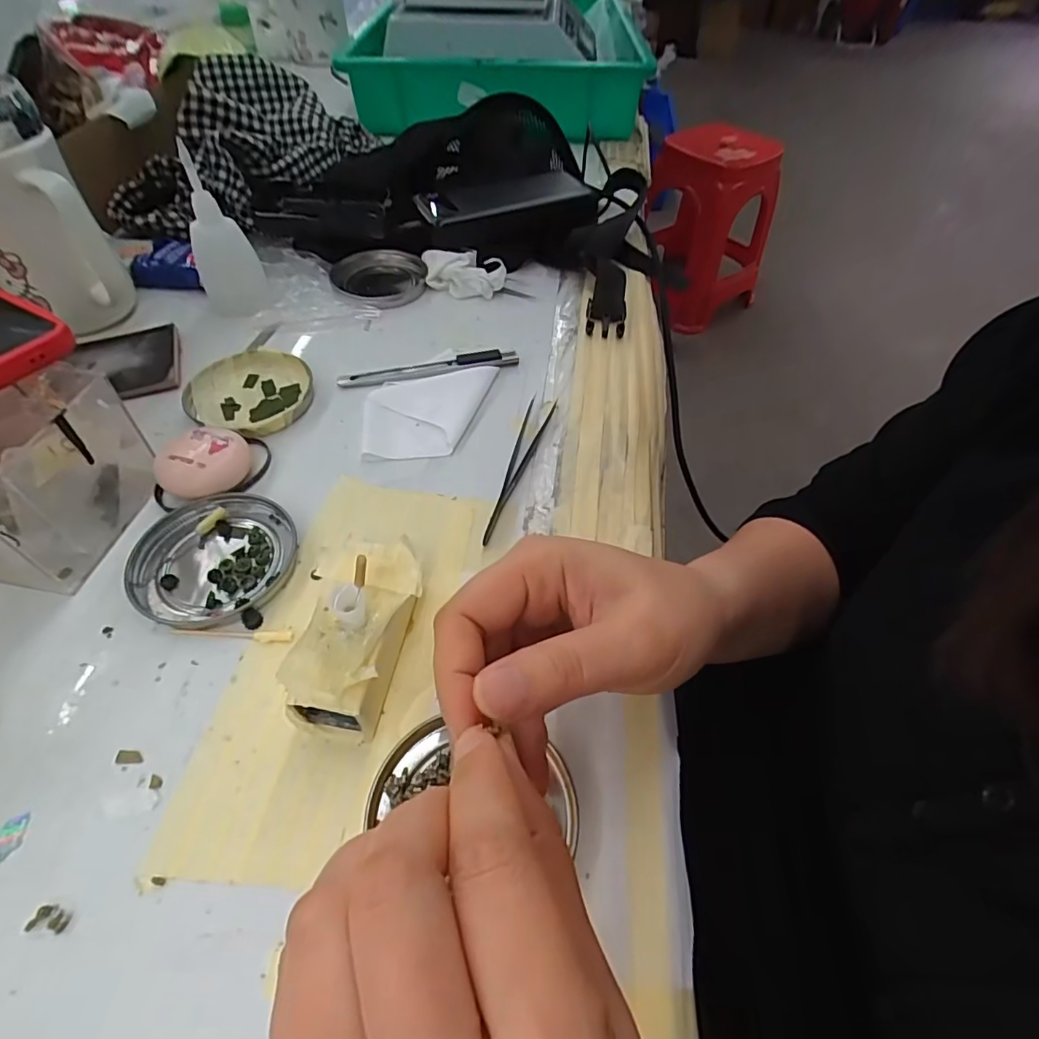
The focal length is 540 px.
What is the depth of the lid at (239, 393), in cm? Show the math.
Edges: (182, 393), (313, 393)
Physical span across the view ≈ 8.7 cm
Span in pixels = 313 - 182 = 131 px
Distance from the camera = focal length * physical span / span in pixels = 540 * 8.7 / 131 = 35.9 cm
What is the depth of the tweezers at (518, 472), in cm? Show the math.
Edges: (550, 402), (482, 546)
Physical span across the view ≈ 9.7 cm
Span in pixels = sqrt((550 - 482)^2 + (546 - 402)^2) = 159 px
Distance from the camera = focal length * physical span / span in pixels = 540 * 9.7 / 159 = 32.9 cm
